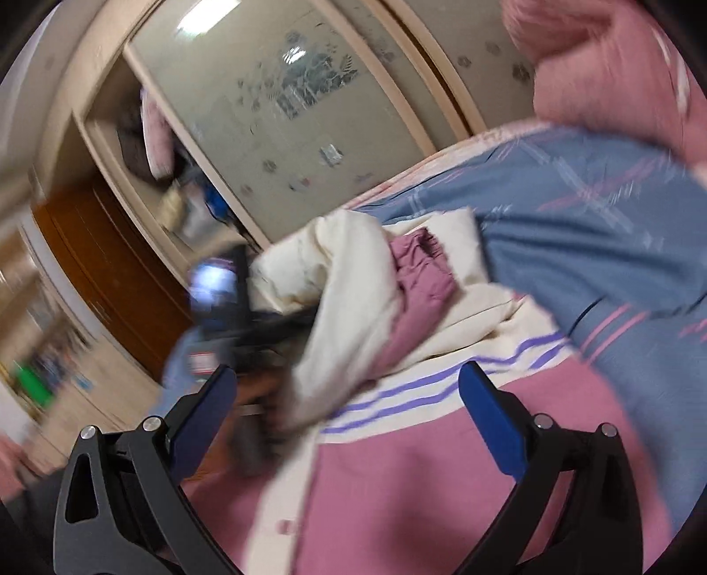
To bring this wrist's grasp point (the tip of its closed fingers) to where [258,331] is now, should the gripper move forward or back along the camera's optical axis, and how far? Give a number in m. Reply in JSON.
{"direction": "forward", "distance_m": 0.080}

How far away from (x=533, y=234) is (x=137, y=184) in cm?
177.4

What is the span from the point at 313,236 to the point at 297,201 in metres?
0.756

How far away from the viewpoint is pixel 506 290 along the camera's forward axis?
0.744 feet

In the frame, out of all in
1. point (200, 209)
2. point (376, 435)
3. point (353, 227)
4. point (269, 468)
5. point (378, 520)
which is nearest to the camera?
point (378, 520)

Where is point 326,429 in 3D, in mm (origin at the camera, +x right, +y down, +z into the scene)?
(-22, 136, 238)

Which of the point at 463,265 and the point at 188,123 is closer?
the point at 463,265

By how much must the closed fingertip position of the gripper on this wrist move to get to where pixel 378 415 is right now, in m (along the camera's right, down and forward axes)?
(0.024, 0.073, 0.087)

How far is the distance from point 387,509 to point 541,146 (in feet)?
2.349

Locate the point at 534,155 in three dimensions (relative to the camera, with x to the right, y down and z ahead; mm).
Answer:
(406, -292, 444)

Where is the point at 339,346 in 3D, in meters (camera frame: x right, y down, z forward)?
(-0.009, 0.048, 0.226)

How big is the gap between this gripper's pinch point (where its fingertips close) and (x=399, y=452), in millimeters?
102

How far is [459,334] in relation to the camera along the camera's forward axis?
0.221m

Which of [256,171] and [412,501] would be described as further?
[256,171]

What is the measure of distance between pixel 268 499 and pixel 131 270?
2294 millimetres

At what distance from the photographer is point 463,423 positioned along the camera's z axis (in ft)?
0.526

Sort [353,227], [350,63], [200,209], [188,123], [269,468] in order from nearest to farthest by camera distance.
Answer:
[269,468]
[353,227]
[350,63]
[188,123]
[200,209]

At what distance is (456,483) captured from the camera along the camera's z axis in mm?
128

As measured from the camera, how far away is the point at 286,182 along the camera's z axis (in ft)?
3.297

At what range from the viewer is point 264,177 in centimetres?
99.5

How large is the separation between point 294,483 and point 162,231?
5.035 ft

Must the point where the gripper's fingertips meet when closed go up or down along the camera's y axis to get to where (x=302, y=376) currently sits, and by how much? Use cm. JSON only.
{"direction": "down", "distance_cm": 3.9}

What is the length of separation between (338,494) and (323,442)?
0.063 meters

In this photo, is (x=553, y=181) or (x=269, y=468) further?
(x=553, y=181)

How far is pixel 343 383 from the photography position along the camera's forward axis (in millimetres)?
239

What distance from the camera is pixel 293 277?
0.358m

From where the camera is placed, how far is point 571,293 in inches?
7.52
